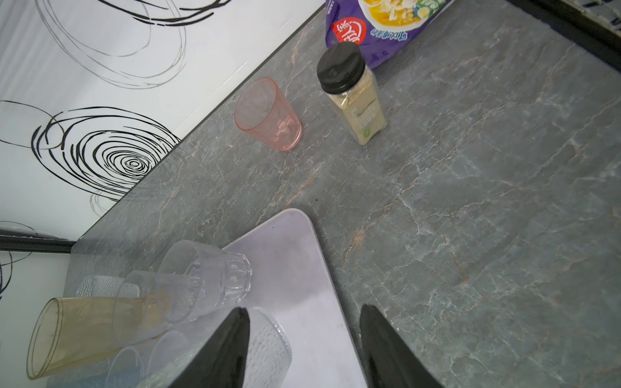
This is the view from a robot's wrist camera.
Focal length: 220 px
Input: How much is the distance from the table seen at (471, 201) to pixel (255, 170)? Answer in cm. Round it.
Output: Approx. 29 centimetres.
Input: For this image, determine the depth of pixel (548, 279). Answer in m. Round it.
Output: Approx. 0.17 metres.
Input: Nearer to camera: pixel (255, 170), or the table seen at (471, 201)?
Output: The table seen at (471, 201).
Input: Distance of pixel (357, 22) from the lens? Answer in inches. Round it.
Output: Approx. 13 inches.
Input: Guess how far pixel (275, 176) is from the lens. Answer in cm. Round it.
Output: Approx. 34 centimetres.
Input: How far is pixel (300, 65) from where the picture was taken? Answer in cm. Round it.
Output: Approx. 38 centimetres.
